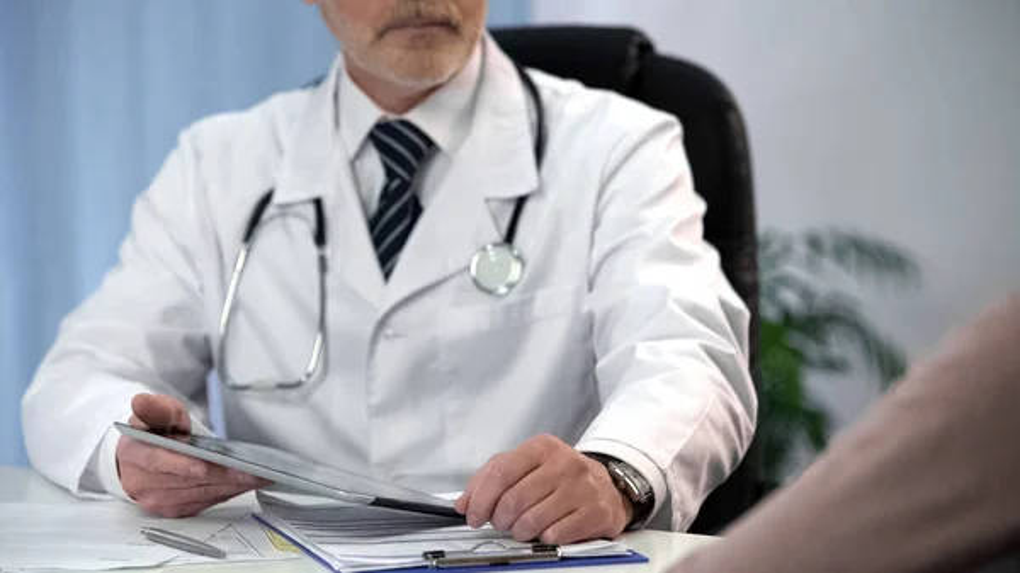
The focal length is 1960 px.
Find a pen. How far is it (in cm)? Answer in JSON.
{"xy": [182, 543], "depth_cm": 123.8}
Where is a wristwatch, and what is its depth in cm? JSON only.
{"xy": [629, 488], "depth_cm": 131.6}
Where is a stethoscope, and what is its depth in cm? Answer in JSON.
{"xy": [481, 264], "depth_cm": 167.9}
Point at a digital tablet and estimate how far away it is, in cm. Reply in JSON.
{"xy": [298, 473], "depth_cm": 125.1}
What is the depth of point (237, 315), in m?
1.753
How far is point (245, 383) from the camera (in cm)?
172.3
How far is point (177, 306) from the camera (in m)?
1.758
